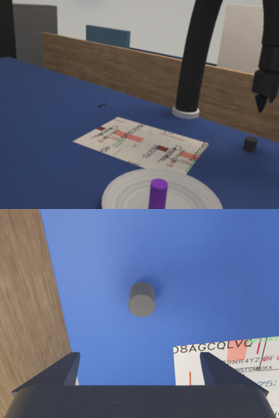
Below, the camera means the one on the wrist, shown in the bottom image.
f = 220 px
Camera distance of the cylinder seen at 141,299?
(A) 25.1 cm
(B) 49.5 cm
(A)

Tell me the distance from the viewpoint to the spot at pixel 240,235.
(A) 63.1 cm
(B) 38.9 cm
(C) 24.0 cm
(C)

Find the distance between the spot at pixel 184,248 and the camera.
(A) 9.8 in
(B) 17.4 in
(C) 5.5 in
(A)

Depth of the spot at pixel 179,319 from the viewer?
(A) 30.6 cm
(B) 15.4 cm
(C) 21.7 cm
(A)

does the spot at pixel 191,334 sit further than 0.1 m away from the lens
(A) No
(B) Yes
(B)

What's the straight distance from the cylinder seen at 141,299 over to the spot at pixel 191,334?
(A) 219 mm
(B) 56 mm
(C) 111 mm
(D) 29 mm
(C)

